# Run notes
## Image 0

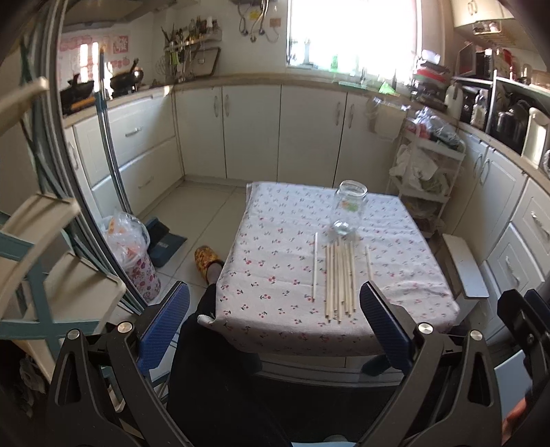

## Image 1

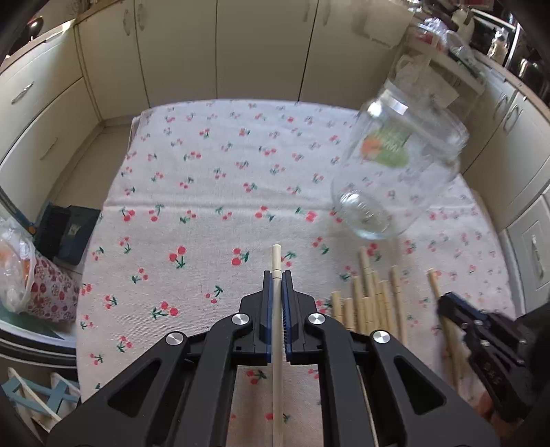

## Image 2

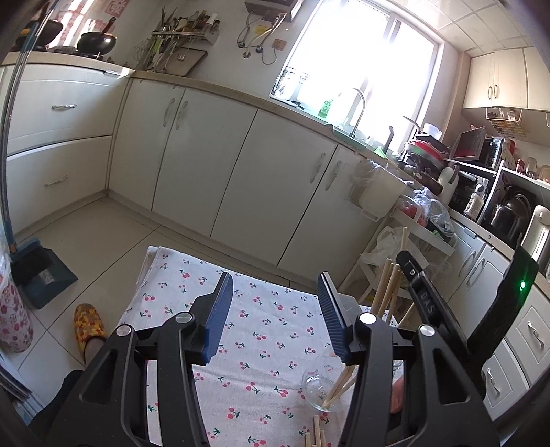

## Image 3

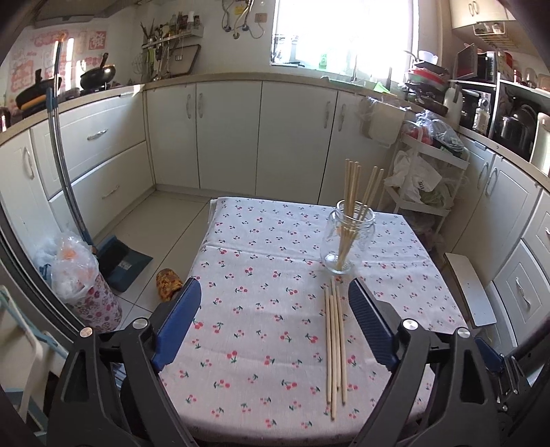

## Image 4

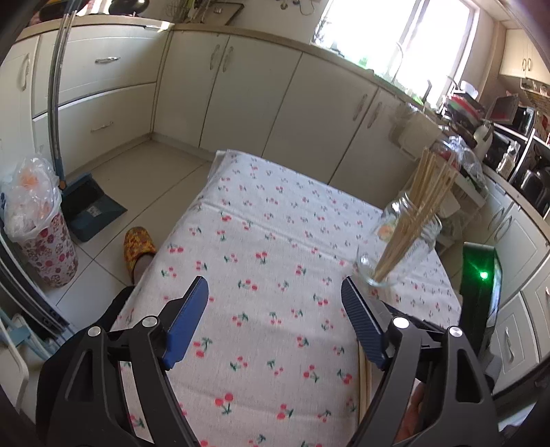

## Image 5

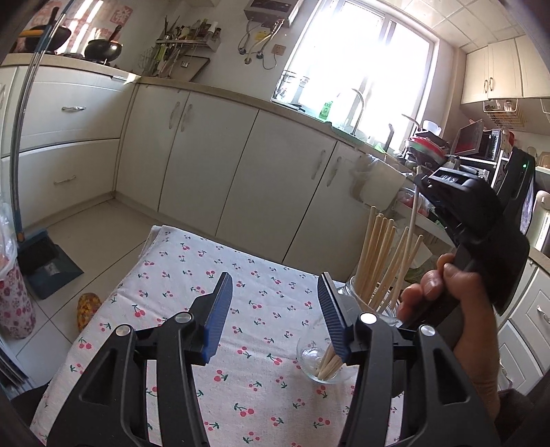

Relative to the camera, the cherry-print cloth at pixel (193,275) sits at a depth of 276 millimetres.
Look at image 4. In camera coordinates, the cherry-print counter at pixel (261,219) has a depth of 276 millimetres.
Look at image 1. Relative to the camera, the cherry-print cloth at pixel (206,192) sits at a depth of 180 millimetres.
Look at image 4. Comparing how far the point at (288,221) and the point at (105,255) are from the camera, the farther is the point at (105,255).
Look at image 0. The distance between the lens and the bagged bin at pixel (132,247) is 611 millimetres.
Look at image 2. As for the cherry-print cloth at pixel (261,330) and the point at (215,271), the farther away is the point at (215,271).
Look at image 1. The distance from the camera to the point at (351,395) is 36 millimetres.
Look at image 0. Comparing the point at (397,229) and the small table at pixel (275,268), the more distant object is the point at (397,229).
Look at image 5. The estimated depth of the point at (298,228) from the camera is 1009 millimetres.
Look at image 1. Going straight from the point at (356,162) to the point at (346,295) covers 99 millimetres.
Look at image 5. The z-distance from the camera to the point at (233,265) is 337 millimetres.
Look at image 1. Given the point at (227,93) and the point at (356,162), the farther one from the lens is the point at (227,93).
